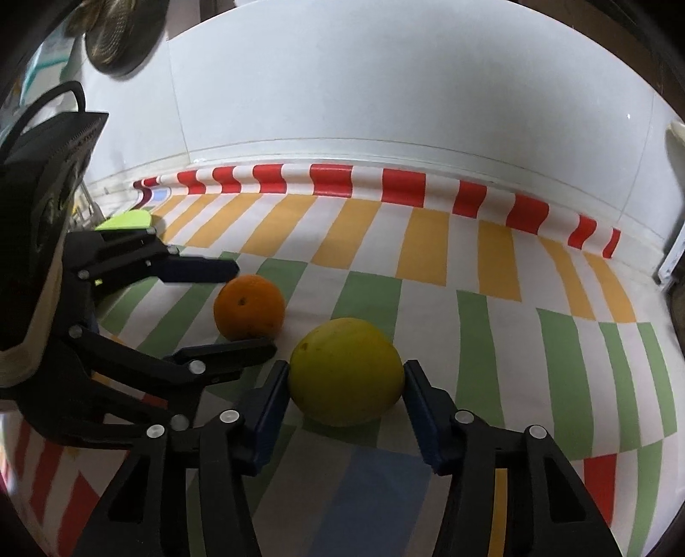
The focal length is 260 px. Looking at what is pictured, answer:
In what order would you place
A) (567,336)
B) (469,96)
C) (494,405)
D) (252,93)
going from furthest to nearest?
(252,93) > (469,96) > (567,336) > (494,405)

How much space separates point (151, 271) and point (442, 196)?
9.90 inches

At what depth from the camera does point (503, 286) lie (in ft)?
0.587

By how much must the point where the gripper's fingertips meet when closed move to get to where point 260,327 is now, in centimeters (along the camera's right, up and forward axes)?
(-4.7, 1.9, 0.6)

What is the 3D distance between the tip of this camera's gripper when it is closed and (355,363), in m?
0.036

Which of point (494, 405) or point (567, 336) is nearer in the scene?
point (494, 405)

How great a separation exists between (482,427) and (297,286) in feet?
0.487

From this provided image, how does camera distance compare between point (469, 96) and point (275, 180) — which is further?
point (275, 180)

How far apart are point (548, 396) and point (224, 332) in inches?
7.74

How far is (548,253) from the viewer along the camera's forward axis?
20.7cm

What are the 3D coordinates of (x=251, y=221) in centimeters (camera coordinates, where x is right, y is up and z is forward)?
(-9.6, 7.5, 24.9)

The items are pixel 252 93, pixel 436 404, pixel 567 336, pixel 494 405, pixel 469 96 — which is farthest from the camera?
pixel 252 93

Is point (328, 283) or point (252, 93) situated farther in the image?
point (252, 93)

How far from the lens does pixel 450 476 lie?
9.7cm

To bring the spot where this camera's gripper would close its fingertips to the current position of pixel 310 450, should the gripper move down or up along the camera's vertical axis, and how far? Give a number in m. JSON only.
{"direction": "down", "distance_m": 0.038}

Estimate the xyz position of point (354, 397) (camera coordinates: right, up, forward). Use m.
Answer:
(0.003, -0.038, 0.094)

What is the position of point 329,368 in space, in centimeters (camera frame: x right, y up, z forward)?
(-0.6, -2.7, 9.5)

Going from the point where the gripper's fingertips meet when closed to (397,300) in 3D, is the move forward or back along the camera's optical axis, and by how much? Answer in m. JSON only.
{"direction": "forward", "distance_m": 0.044}

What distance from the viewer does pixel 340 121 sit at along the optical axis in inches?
9.08

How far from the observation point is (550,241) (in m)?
0.220

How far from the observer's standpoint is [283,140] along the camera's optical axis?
259 mm

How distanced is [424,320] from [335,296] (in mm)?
61

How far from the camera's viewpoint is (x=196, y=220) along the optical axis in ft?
0.863

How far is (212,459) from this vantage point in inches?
2.11

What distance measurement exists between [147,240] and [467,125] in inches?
11.16

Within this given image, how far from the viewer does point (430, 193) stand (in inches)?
9.38

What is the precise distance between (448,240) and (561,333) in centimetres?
12.6
